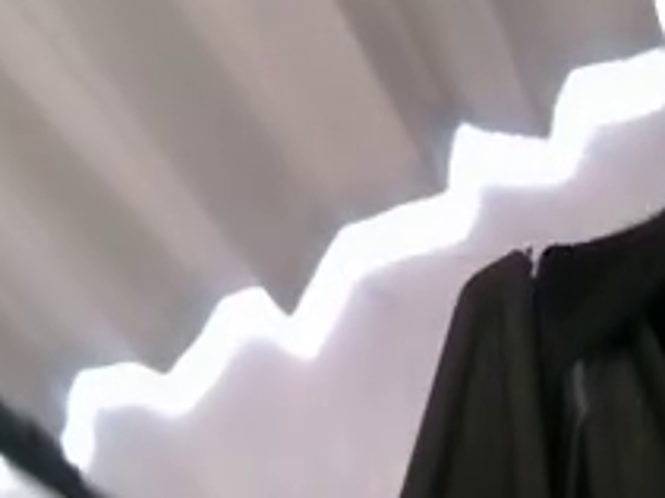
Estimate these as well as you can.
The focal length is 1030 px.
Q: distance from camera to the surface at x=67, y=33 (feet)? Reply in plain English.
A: Its depth is about 3.9ft.
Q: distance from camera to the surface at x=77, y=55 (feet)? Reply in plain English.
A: 4.0ft from the camera.
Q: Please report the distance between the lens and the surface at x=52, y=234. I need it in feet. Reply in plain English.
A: Somewhere near 4.4ft.
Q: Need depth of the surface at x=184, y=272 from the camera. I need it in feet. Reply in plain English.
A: Estimated at 4.8ft.
